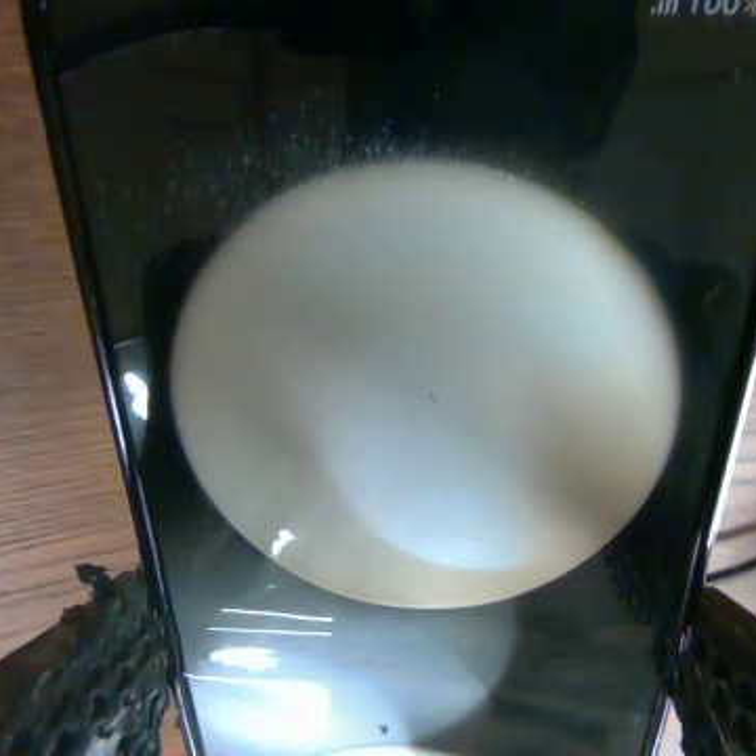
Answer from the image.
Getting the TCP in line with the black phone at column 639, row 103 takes two centimetres right and seven centimetres up.
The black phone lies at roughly six centimetres from the camera.
